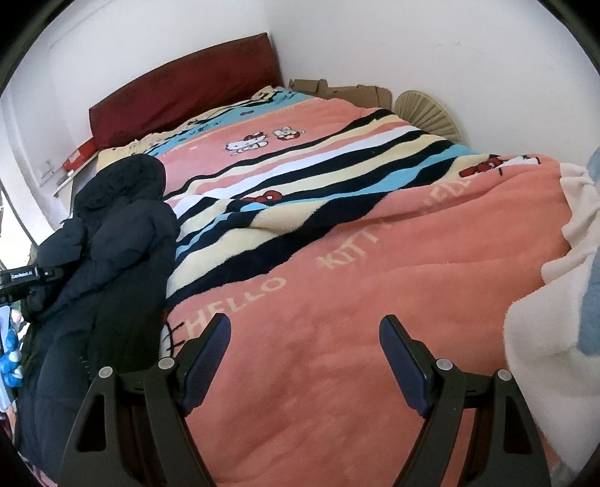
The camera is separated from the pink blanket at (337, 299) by 7.8 inches.
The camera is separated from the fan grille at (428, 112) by 18.4 inches.
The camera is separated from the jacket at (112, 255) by 10.3 inches.
